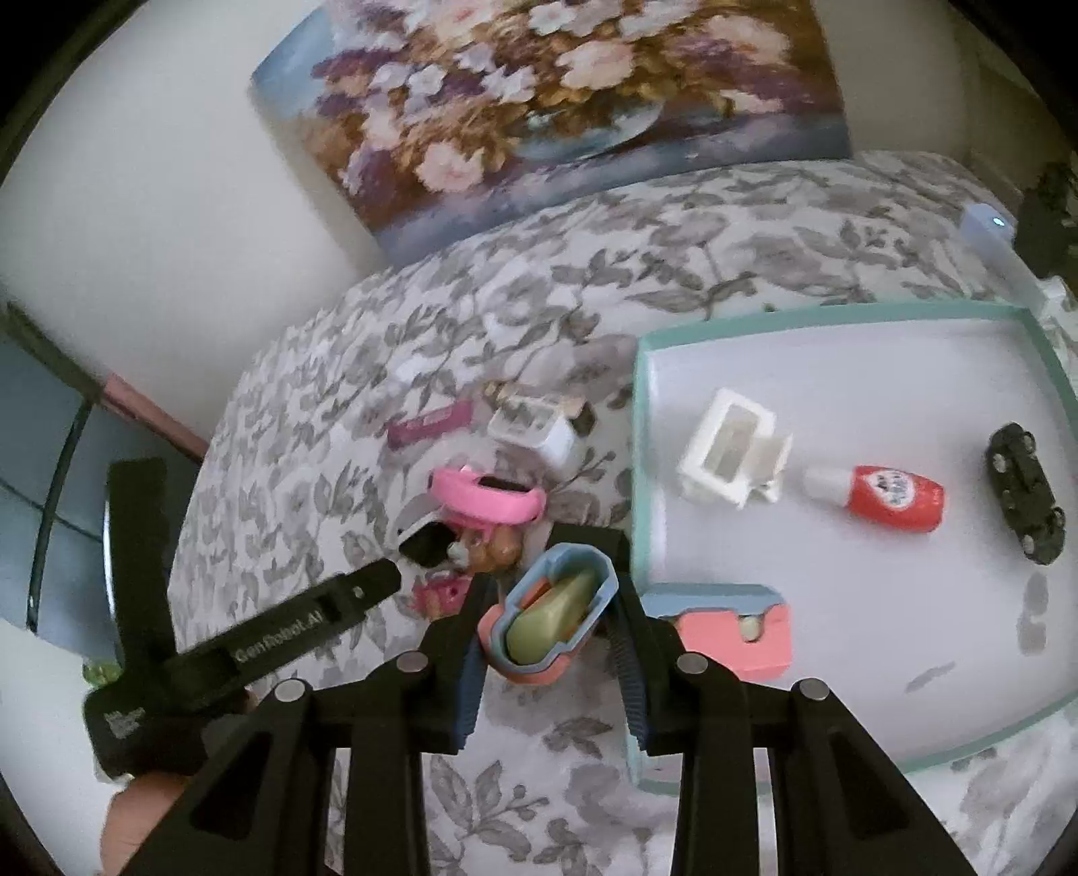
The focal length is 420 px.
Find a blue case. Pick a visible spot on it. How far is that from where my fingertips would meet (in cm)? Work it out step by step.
Where the fingertips would meet: at (549, 589), depth ≈ 12.9 cm
Blue case: at (550, 610), depth ≈ 9.9 cm
Ahead = object depth − fingertip depth = 9.9 − 12.9 = -3.0 cm
Right of the fingertips ≈ 0.0 cm
Down from the fingertips ≈ -0.3 cm
Distance = √(ahead² + right² + down²) = √((-3.0)² + 0.0² + (-0.3)²) = 3.0 cm
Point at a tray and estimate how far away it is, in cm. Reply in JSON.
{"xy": [637, 432], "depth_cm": 20.2}
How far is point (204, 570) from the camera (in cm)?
44.2
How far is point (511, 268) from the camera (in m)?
0.366
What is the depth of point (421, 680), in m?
0.071
